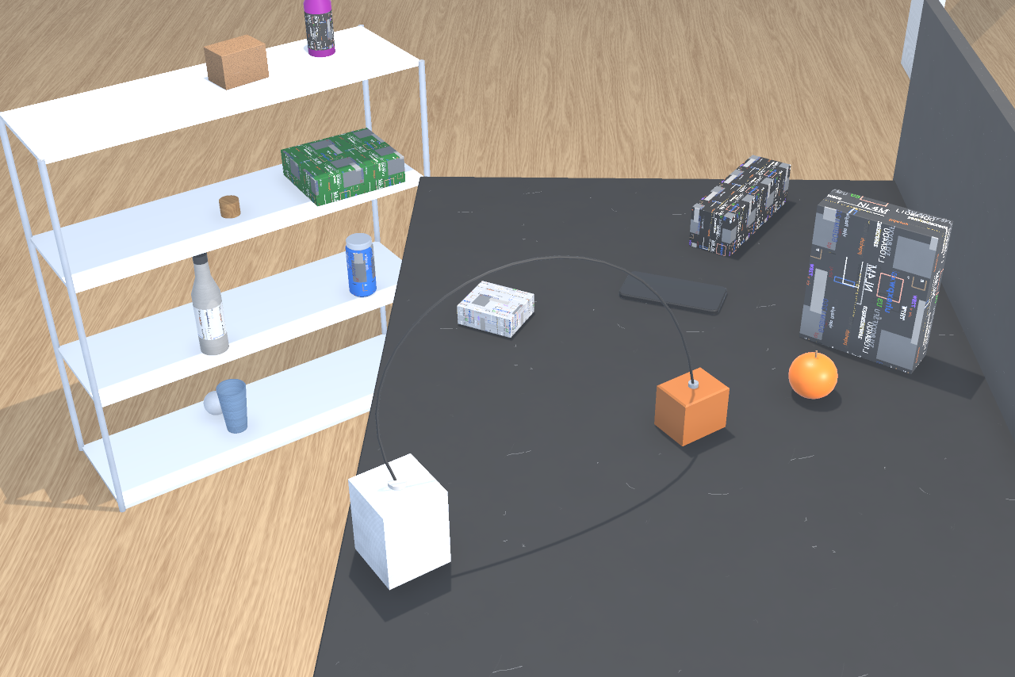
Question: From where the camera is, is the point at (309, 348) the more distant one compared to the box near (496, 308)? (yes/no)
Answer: Yes.

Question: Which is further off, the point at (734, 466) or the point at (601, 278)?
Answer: point at (601, 278)

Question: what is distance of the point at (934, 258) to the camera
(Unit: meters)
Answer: 1.62

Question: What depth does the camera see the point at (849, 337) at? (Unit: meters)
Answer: 1.75

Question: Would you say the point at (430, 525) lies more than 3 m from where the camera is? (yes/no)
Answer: No.

